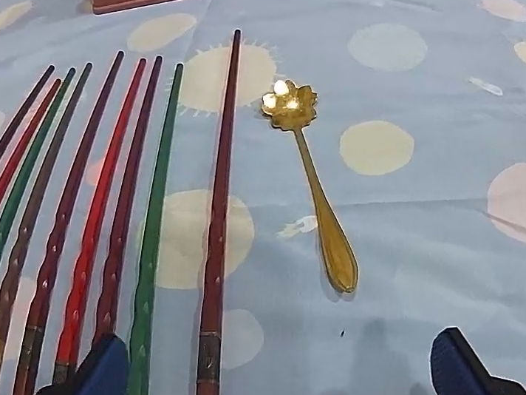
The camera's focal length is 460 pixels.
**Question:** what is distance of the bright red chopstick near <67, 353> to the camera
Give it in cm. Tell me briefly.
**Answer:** 16.6 cm from the camera.

